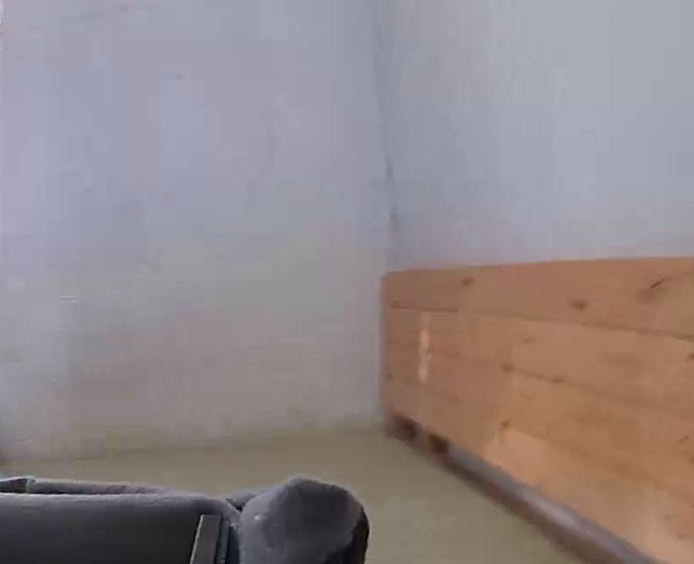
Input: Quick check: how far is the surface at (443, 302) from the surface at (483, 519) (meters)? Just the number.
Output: 0.50
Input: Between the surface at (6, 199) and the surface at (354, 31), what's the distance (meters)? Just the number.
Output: 1.16
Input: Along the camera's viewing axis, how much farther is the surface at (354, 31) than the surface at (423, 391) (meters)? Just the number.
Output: 0.29
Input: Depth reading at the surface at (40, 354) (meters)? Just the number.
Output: 1.30
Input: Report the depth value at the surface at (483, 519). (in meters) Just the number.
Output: 0.90
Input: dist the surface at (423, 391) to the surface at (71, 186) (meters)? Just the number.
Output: 1.09
